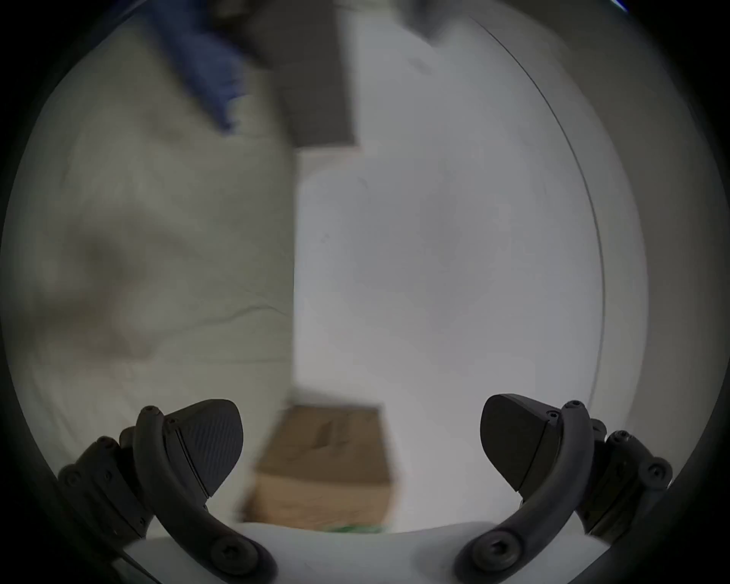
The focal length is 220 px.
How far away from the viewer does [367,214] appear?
1159mm

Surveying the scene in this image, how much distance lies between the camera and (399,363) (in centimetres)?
113.3

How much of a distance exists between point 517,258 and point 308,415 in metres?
1.601

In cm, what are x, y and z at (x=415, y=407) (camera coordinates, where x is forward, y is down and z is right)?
(112.2, 66.6, 29.2)

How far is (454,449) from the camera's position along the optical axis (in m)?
1.117

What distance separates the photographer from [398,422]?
43.69 inches

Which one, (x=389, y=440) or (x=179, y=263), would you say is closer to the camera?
(x=179, y=263)

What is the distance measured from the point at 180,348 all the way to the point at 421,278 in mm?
1102

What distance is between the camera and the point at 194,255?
0.347 m

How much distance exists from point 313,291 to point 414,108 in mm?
1522

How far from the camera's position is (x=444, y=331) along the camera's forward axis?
1157 millimetres

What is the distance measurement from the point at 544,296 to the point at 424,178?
3.956 feet

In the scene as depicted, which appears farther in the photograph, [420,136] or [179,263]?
[420,136]

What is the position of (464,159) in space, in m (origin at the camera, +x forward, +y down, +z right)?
(1.220, -0.930, 0.692)

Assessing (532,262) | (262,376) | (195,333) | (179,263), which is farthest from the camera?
(532,262)

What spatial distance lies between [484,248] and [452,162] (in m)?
0.617

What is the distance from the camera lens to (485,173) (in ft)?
4.035

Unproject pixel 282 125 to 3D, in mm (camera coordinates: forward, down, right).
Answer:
(705, -721, -355)

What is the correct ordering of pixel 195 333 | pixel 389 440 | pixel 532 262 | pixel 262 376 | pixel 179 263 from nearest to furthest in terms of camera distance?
pixel 179 263
pixel 195 333
pixel 262 376
pixel 389 440
pixel 532 262

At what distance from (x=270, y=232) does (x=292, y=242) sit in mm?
354

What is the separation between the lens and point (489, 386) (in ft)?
3.833

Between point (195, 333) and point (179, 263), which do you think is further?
point (195, 333)

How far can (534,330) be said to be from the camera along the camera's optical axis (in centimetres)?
122.0
